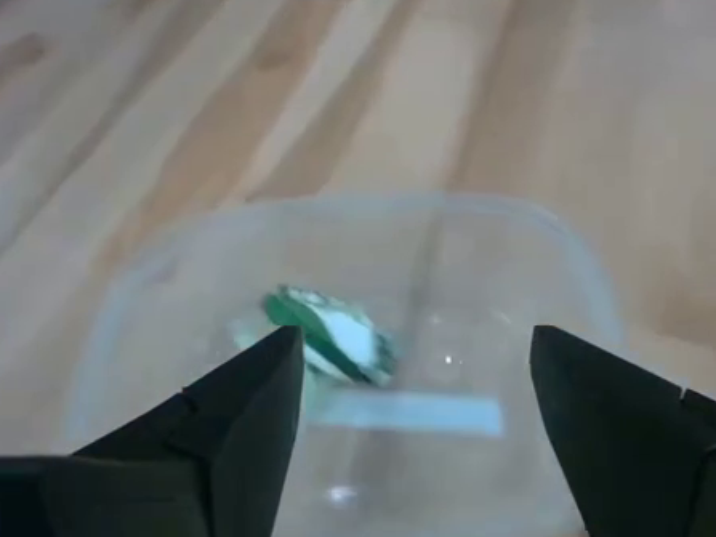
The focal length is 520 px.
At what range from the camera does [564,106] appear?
0.243m

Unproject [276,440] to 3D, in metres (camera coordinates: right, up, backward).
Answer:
(-0.013, -0.028, -0.087)

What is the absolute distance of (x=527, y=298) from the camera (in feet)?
0.625

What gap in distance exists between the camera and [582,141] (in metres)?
0.229

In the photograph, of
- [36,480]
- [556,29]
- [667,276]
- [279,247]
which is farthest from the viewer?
[556,29]

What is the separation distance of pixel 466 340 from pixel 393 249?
0.049 meters

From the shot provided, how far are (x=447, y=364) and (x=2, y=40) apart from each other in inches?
14.32

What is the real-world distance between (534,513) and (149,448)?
12.9 centimetres

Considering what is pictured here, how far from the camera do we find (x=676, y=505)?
0.206 feet

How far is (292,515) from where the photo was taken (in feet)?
0.528

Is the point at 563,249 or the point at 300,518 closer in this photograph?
the point at 300,518

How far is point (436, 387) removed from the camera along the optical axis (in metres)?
0.177

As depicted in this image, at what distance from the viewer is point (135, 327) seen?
0.681ft

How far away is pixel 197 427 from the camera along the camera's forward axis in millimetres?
65

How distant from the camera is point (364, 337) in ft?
0.593

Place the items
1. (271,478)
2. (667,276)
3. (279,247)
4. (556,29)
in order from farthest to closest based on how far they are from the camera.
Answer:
(556,29), (279,247), (667,276), (271,478)

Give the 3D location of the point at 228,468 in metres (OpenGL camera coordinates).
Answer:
(-0.016, -0.025, -0.067)

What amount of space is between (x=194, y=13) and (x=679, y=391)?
1.156 feet

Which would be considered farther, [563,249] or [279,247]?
[279,247]

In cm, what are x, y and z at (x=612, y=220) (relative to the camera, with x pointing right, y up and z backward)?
(10.2, 1.9, -20.4)

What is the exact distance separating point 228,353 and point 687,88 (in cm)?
23.9

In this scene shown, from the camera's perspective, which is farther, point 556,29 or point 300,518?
point 556,29

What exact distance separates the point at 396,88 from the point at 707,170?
0.148 meters
